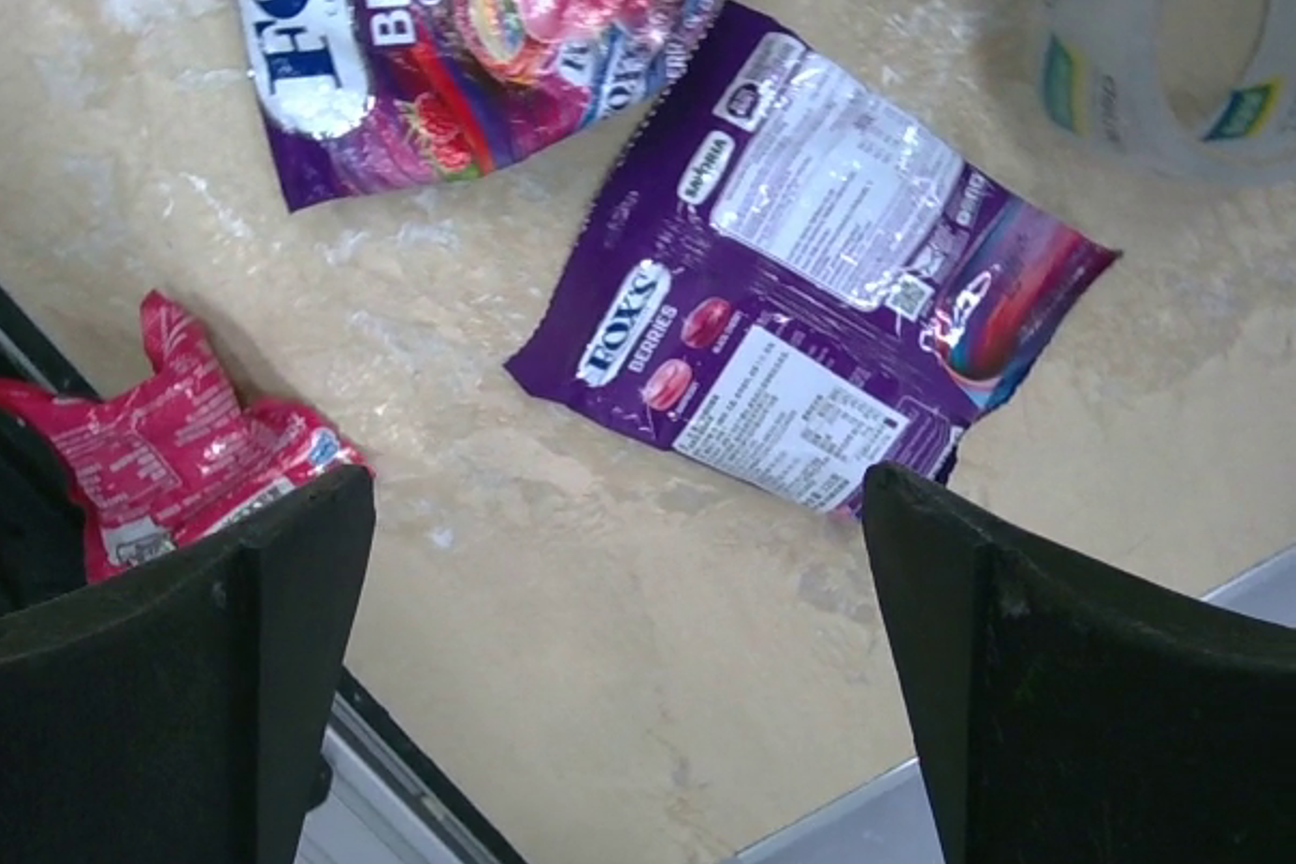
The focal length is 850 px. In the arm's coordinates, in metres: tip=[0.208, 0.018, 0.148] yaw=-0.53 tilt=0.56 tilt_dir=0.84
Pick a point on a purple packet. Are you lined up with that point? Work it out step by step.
Purple packet: at (802, 293)
Spot straight below the gripper: (568, 302)
Error right in the image ≈ 0.073 m
Error up in the image ≈ 0.004 m
Image right, in the arm's axes = (cos(yaw), sin(yaw)) = (cos(-0.53), sin(-0.53)) = (0.863, -0.506)
Image up, in the arm's axes = (-sin(yaw), cos(yaw)) = (0.506, 0.863)
Move = error right × image right + error up × image up = 0.073 × (0.863, -0.506) + 0.004 × (0.506, 0.863) = (0.065, -0.033) m
Target = tip + move = (0.208, 0.018) + (0.065, -0.033) = (0.273, -0.015) m
Distance to move = √(0.065² + (-0.033)²) = 0.073 m
Lined up (within 0.02 m)? 0.073 ≥ 0.02, so no
